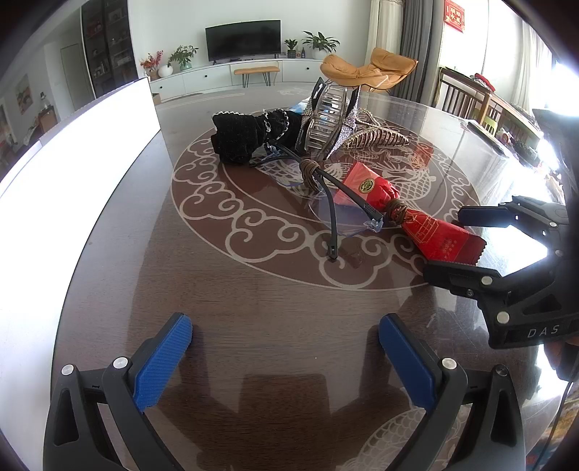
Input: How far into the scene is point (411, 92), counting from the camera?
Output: 166.6 centimetres
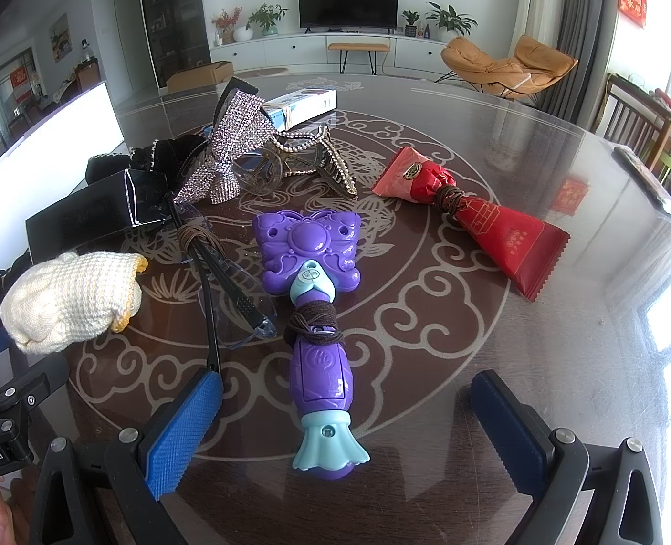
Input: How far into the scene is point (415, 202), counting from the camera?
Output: 17.5 centimetres
